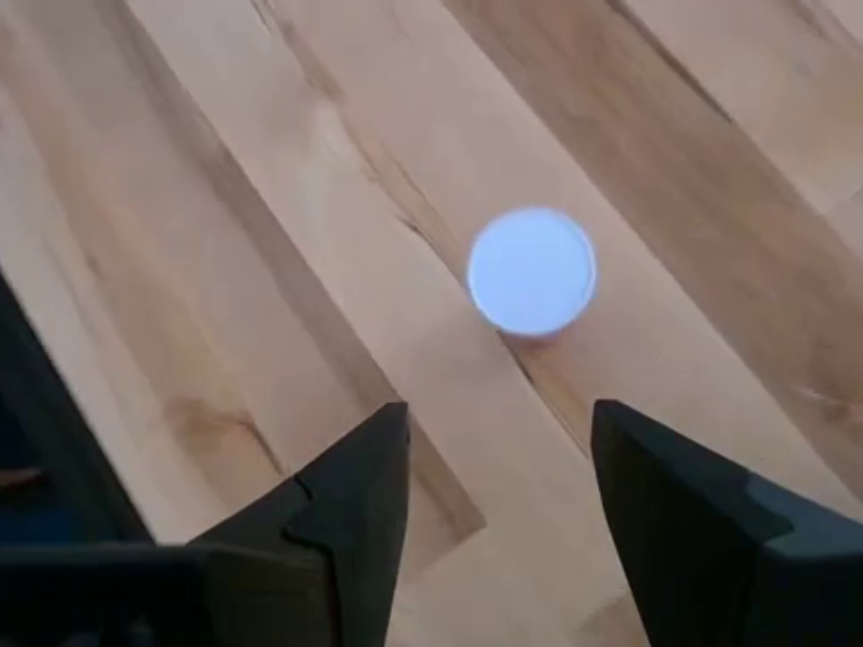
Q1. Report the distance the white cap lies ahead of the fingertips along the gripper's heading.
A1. 0.8 inches

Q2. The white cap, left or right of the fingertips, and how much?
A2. right: 0.2 inches

